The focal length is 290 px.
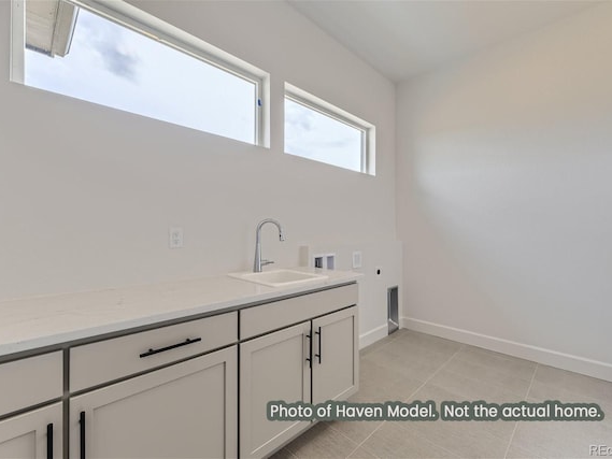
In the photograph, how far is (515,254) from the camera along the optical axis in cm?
260

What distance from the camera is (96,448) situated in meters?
0.91

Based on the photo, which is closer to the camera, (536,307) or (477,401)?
(477,401)

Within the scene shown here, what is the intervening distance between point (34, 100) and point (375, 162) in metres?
2.68

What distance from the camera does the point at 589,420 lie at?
1.72m

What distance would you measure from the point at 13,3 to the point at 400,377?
9.88 ft

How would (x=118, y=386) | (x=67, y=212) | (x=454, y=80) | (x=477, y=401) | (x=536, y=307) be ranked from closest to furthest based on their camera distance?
(x=118, y=386) → (x=67, y=212) → (x=477, y=401) → (x=536, y=307) → (x=454, y=80)

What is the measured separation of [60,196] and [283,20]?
1.92 metres

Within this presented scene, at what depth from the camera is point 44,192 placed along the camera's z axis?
49.8 inches

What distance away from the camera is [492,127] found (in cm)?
274

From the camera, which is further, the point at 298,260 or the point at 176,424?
the point at 298,260

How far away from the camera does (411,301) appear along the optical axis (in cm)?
329

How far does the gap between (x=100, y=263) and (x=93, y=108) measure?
28.6 inches

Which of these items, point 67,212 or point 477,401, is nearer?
point 67,212

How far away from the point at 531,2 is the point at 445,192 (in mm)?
1626

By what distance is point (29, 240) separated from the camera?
4.03 feet

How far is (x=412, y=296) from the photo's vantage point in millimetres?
3281

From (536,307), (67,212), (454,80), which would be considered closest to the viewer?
(67,212)

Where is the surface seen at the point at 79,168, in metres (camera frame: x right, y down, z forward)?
(-1.03, -0.28, 1.35)

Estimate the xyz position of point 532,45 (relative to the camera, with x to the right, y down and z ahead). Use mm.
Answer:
(1999, -1620, 2495)

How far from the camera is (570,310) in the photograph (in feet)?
7.66

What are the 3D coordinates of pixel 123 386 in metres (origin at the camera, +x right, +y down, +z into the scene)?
(-0.59, 0.51, 0.95)

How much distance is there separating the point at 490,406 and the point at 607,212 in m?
1.73
